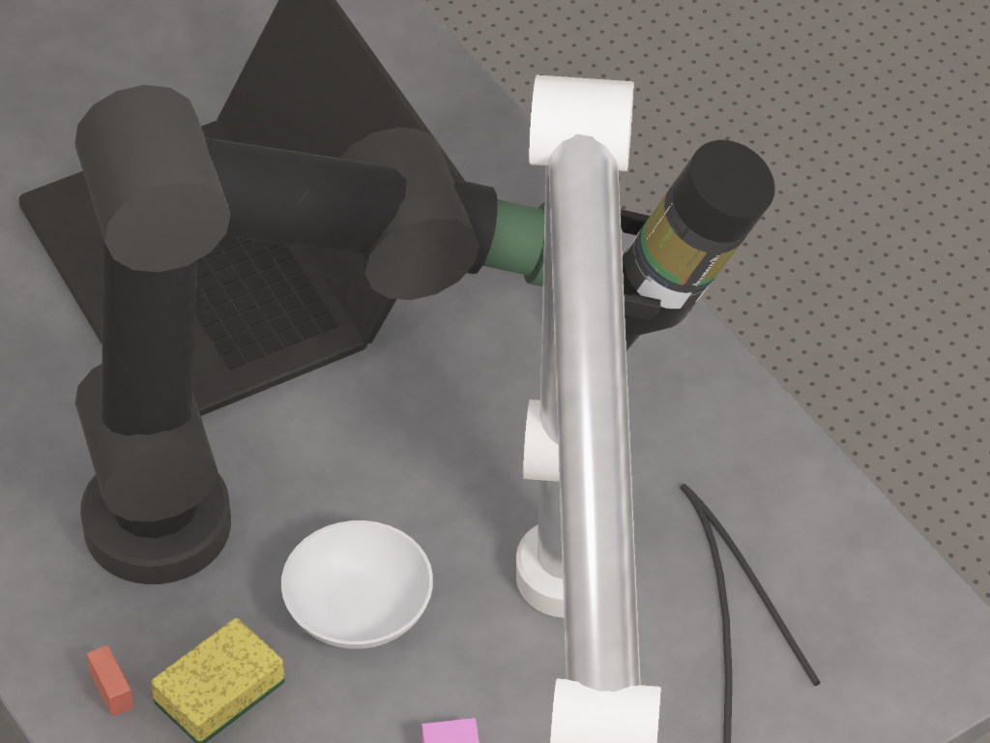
Quick one: depth of the block seen at x=109, y=680 in centimeters?
Answer:
Roughly 277 cm
Report the depth value at the sponge seen at x=218, y=681. Use centimeters.
Answer:
Roughly 277 cm
How far away does the surface at x=450, y=85 sit from the point where this was shot in centimeters?
Answer:
Roughly 325 cm
Who's farther from the camera here, the surface at x=247, y=683 or the surface at x=618, y=268?
Answer:
The surface at x=247, y=683
Measure how far the bottle seen at x=695, y=231 and the block seen at x=109, y=680 are from each other. Use centimeters.
Answer:
Roughly 62 cm
Give me the depth of the bowl seen at x=357, y=583. Use centimeters.
Answer:
Roughly 287 cm
what depth is the bottle seen at x=695, y=231 at
Use centimeters.
Answer:
Roughly 273 cm
Depth estimate for the surface at x=588, y=105, please. Use centimeters.
Answer:
Roughly 242 cm
